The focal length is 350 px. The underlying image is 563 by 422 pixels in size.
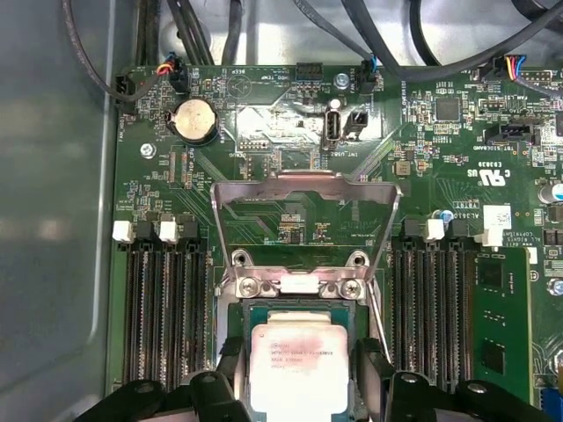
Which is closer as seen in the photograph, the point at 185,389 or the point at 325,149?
the point at 185,389

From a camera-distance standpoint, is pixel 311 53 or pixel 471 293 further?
pixel 311 53

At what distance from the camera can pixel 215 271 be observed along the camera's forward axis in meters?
0.164

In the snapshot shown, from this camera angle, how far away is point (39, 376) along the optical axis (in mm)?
123

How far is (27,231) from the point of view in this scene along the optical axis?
11.6 cm

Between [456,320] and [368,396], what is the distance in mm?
59

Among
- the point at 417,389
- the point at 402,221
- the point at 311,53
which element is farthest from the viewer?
the point at 311,53

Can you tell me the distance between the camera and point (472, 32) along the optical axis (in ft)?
0.611

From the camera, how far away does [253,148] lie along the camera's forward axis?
169mm

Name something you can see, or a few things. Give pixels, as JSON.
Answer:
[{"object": "cpu cover", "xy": [303, 186]}]

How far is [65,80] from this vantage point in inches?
5.30

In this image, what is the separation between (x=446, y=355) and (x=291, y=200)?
0.328ft

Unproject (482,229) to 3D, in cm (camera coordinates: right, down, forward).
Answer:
(9.6, 0.7, 16.4)

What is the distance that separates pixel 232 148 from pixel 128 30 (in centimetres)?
8.8

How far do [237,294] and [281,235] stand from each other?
0.113 ft

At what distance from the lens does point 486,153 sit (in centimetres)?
16.7

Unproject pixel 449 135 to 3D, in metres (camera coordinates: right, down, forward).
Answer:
(0.082, -0.038, 0.169)

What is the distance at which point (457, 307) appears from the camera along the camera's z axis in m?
0.158
